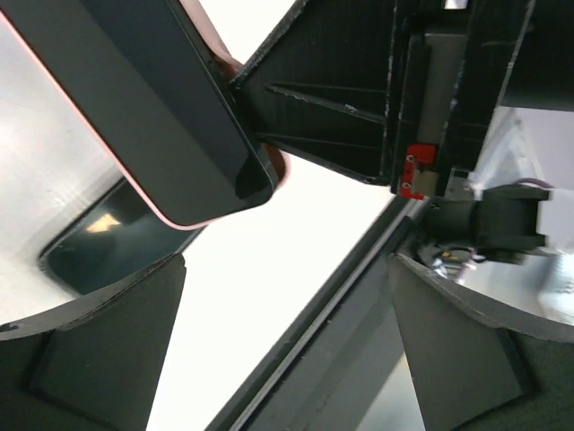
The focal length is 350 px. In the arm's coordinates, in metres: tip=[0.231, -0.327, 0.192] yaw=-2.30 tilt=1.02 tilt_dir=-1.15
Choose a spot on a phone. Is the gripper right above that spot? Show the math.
Phone: pixel (130, 62)
Going straight down, the gripper lands at: (172, 243)
Gap right in the picture ~ -0.057 m
Gap up in the picture ~ 0.082 m
Picture right, in the arm's axes = (cos(yaw), sin(yaw)) = (cos(-2.30), sin(-2.30)) = (-0.666, -0.746)
Picture up, in the arm's axes = (-sin(yaw), cos(yaw)) = (0.746, -0.666)
Move = gap right * picture right + gap up * picture up = -0.057 * (-0.666, -0.746) + 0.082 * (0.746, -0.666) = (0.099, -0.012) m
New position = tip + move = (0.231, -0.327) + (0.099, -0.012) = (0.330, -0.339) m
Length of the move = sqrt(0.099**2 + (-0.012)**2) = 0.100 m
Lined up (within 0.02 m)? 0.100 >= 0.02, so no
